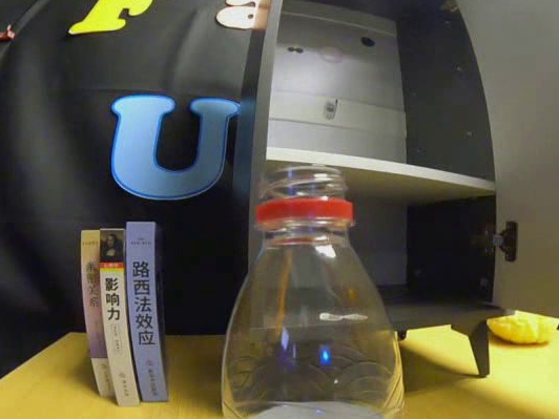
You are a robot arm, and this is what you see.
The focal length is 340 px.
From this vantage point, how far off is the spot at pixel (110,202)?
71.4cm
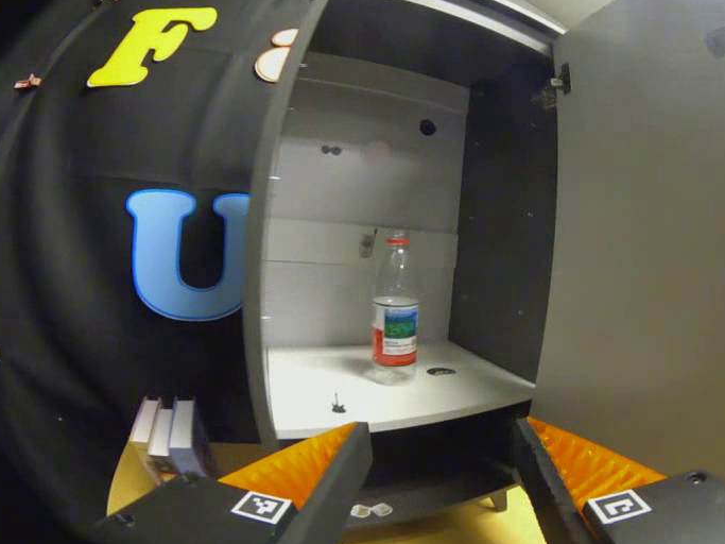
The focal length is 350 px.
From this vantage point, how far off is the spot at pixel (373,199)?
61.6cm
